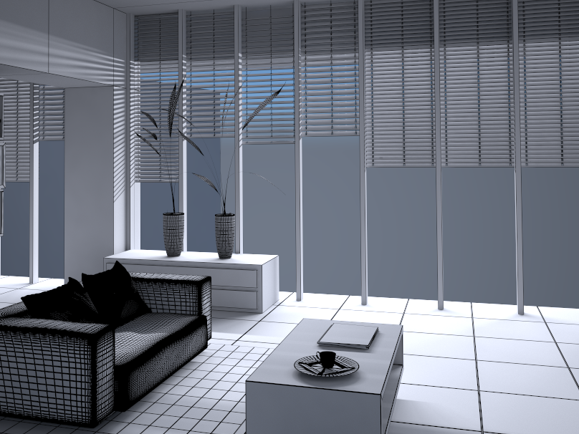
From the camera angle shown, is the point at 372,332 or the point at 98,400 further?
the point at 372,332

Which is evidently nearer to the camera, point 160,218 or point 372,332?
point 372,332

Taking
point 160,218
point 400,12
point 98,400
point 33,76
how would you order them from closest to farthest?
point 98,400 → point 33,76 → point 400,12 → point 160,218

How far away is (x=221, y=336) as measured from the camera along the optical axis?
5.30m

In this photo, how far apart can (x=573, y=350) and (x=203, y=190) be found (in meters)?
14.7

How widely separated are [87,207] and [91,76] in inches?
56.9

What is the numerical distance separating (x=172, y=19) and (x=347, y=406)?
5220mm

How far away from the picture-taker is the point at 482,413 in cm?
380

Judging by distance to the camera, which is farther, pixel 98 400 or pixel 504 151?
pixel 504 151

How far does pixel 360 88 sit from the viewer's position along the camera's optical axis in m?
6.16

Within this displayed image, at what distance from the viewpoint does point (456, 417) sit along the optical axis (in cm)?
374

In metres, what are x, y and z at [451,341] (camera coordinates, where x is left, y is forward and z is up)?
(-1.26, 5.16, -0.96)

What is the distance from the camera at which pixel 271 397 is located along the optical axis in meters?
3.15

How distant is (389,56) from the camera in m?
6.17

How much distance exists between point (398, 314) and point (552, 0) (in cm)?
325

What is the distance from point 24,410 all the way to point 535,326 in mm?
4080

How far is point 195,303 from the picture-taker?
15.6 feet

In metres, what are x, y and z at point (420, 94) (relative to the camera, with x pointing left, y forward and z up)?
(-1.30, 6.16, 1.21)

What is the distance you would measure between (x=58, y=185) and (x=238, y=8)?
854 centimetres

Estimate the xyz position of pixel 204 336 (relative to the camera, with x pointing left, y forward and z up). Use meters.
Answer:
(0.61, 4.66, -0.85)

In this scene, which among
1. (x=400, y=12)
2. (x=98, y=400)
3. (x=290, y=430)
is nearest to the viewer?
(x=290, y=430)

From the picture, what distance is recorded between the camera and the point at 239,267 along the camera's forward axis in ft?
19.8

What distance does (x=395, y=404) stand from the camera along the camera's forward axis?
3.92 m
